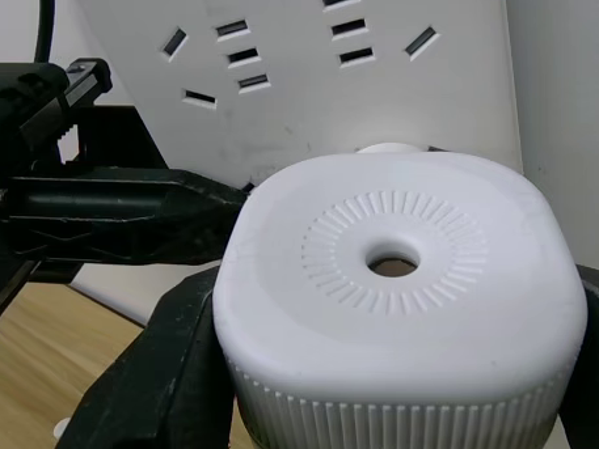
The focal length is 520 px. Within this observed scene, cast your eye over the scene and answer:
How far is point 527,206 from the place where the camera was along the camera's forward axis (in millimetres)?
85

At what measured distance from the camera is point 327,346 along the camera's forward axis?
0.068 metres

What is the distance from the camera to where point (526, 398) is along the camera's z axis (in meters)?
0.065

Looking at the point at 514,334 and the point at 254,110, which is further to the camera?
the point at 254,110

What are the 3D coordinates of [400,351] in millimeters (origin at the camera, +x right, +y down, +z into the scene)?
(13, 17, 66)

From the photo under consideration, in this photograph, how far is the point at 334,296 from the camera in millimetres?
76

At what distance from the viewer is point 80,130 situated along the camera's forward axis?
6.63 inches

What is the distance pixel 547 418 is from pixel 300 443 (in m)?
0.036

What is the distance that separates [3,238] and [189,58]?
0.229 feet

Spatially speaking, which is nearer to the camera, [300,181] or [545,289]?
[545,289]

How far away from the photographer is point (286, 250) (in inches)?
3.29

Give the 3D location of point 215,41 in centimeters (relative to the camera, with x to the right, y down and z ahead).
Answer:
(-1.8, -4.0, 11.3)

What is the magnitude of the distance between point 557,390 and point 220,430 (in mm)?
50

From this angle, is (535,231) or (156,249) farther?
(156,249)

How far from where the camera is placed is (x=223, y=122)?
127 mm

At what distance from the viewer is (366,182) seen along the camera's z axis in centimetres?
9.6

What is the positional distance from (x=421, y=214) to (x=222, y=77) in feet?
0.193

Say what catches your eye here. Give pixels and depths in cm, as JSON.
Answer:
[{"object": "power strip", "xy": [319, 28], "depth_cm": 10.8}]
